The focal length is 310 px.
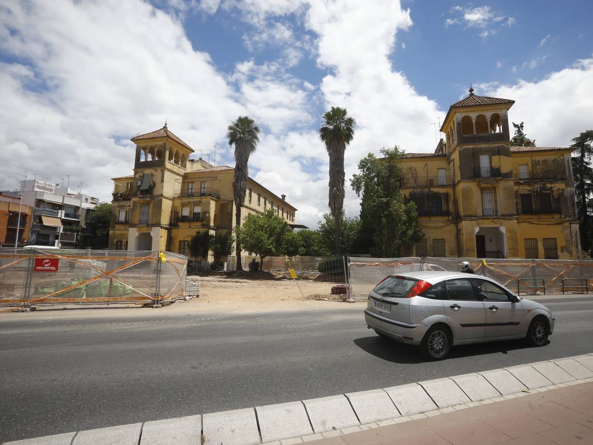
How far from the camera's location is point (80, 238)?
57534 millimetres

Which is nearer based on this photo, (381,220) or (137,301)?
(137,301)

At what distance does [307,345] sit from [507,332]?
3830 millimetres

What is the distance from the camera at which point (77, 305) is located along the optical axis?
11.3 metres

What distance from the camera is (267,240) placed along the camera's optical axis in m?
29.5

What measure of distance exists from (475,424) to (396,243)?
24.9 metres

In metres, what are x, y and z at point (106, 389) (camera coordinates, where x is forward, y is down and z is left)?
(4.07, 2.16, 2.44)

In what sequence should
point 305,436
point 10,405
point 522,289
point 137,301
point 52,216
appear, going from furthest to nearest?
1. point 52,216
2. point 522,289
3. point 137,301
4. point 10,405
5. point 305,436

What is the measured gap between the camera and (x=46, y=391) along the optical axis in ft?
13.3

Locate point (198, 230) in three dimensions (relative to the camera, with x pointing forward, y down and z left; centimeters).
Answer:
(3710, 98, 1162)

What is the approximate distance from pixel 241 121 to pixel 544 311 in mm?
32277

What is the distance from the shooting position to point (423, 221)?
30.8 meters

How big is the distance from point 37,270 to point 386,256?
22.9 metres

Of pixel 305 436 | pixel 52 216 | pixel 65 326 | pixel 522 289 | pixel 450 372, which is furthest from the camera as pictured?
pixel 52 216

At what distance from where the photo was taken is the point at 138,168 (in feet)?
126

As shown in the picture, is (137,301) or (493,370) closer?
(493,370)

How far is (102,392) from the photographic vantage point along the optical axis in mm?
3978

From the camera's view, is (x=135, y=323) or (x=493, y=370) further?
(x=135, y=323)

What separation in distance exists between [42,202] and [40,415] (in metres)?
67.3

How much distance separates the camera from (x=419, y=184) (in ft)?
106

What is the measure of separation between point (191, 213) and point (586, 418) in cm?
3834

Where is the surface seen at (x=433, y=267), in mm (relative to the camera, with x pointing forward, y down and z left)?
(14776, 2198, -6745)

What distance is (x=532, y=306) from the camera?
19.4 feet
